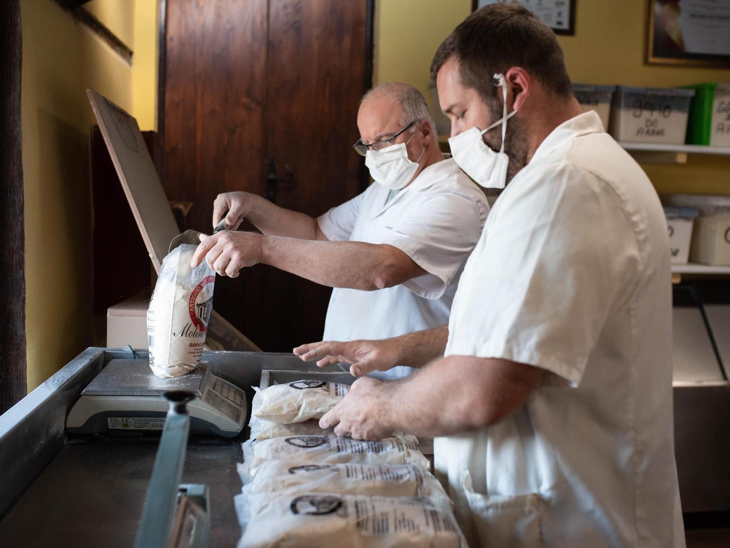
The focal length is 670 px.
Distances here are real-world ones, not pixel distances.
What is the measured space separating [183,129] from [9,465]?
228 centimetres

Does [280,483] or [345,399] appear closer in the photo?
[280,483]

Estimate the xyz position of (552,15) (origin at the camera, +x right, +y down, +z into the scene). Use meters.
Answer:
(0.84, -1.16, 2.99)

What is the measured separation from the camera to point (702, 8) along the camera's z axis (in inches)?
120

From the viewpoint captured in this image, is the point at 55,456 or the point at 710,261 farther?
the point at 710,261

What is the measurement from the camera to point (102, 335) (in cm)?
232

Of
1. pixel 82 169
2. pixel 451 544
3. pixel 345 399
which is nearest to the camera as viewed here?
pixel 451 544

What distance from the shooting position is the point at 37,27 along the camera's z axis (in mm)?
1704

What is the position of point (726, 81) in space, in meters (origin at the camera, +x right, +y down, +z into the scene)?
(1.72, -0.91, 3.15)

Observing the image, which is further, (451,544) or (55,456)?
(55,456)

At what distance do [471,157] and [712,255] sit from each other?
2.14m

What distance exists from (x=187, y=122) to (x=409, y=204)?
1.61 meters

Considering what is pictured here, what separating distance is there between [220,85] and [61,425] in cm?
214

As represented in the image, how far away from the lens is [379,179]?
1.85m

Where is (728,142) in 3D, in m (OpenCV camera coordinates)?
(1.59, -0.57, 2.89)

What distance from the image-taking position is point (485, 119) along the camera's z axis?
1.09 m

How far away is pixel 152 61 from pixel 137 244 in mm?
1212

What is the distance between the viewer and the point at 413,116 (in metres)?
1.81

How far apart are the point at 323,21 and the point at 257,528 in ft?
8.72

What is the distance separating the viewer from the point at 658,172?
3164 millimetres

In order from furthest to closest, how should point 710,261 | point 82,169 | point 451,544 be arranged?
point 710,261 > point 82,169 > point 451,544

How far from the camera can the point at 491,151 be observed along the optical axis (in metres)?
1.13

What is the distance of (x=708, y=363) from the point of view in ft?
9.21
